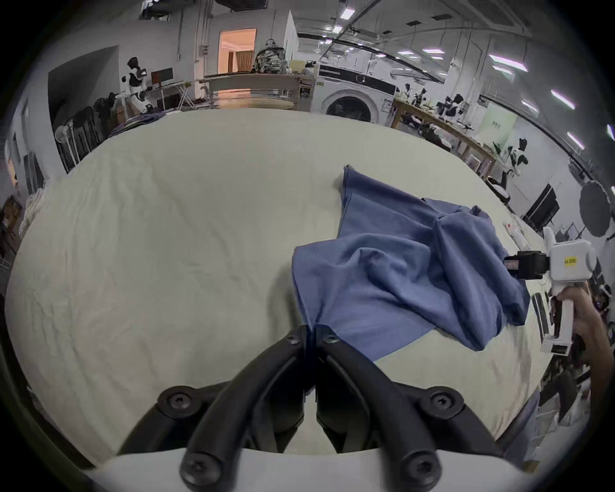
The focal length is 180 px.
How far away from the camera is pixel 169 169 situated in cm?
26.4

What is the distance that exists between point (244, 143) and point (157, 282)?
0.346 meters

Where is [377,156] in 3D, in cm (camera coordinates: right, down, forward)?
(18.5, -24.0, 42.7)

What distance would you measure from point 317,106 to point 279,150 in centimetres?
106.7

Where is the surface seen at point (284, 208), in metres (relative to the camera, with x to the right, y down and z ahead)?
(-0.031, -0.052, 0.245)

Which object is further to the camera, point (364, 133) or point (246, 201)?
point (364, 133)

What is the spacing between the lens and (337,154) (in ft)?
1.266

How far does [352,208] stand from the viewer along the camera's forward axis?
0.768 ft

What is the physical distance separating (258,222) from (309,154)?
227 millimetres

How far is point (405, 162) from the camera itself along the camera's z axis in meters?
0.451

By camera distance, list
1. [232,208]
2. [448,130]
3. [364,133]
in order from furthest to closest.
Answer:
[448,130]
[364,133]
[232,208]

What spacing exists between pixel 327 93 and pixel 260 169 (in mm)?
1162

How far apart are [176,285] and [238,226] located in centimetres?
10.2

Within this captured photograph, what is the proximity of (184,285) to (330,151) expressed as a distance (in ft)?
1.282

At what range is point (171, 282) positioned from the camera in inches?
6.17

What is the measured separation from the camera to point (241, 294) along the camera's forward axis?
0.169 metres

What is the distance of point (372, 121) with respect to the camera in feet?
3.717

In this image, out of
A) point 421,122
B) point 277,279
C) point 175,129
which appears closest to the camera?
point 277,279

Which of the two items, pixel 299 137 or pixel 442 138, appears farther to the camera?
pixel 442 138

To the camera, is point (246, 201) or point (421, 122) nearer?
point (246, 201)

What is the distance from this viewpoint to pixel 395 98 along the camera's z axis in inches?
38.03

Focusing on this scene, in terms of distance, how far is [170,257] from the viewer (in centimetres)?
17.1

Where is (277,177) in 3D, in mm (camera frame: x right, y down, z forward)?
(-50, -114, 286)
